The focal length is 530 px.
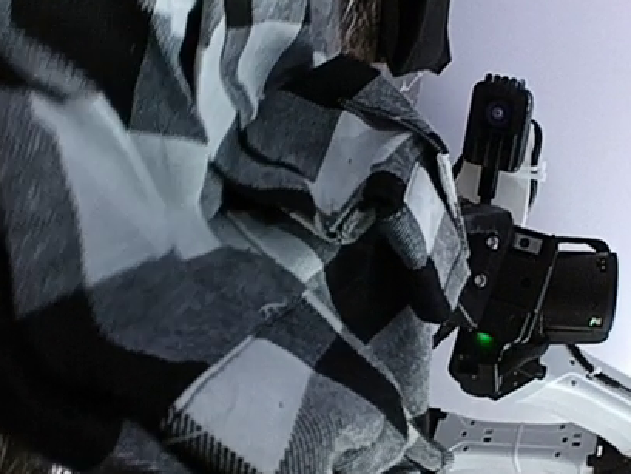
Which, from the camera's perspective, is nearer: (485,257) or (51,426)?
(51,426)

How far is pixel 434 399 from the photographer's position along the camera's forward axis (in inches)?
34.14

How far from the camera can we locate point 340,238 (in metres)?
0.15

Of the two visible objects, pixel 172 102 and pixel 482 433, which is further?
pixel 482 433

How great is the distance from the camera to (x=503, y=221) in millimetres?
267

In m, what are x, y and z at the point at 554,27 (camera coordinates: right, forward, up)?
(0.355, 0.684, 0.304)

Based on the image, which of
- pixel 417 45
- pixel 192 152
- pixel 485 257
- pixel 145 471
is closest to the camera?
pixel 145 471

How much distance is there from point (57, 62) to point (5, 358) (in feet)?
0.20

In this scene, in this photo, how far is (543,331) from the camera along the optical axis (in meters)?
0.35

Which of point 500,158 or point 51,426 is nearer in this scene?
point 51,426

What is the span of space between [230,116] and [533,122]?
20.3 cm

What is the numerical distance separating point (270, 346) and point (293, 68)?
12.6 cm

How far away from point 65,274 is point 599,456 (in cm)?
55.5

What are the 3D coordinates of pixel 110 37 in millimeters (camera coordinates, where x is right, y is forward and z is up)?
(-45, 105, 44)

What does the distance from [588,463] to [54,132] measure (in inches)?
22.34

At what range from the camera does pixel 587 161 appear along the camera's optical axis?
2.328ft

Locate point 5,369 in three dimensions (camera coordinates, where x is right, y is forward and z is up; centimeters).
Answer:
(-6.0, 8.9, -2.6)

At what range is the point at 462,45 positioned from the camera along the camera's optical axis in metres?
0.73

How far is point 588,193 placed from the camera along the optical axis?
0.72 meters

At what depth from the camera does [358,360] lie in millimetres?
111

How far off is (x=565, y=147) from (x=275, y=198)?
0.69 m

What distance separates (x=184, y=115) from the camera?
0.13 meters

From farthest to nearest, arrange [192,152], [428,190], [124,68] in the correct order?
1. [428,190]
2. [192,152]
3. [124,68]
